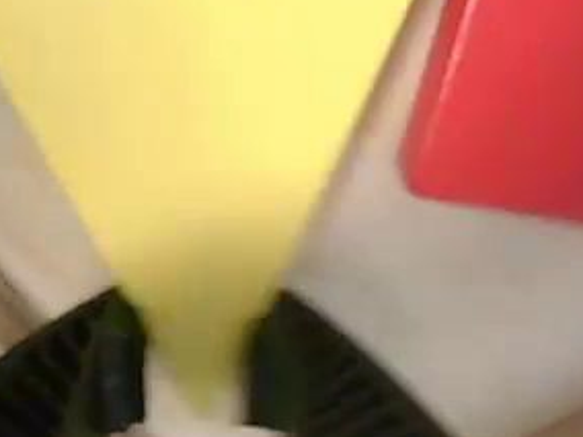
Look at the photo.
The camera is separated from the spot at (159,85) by 11.3 cm.
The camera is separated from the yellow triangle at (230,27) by 11.0 cm.
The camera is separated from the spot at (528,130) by 11.8 cm.
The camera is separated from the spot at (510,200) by 12.3 cm.
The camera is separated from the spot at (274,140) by 11.7 cm.
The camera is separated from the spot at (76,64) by 11.1 cm.
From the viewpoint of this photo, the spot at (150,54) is 11.1 cm away.
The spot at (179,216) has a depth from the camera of 11.8 cm.
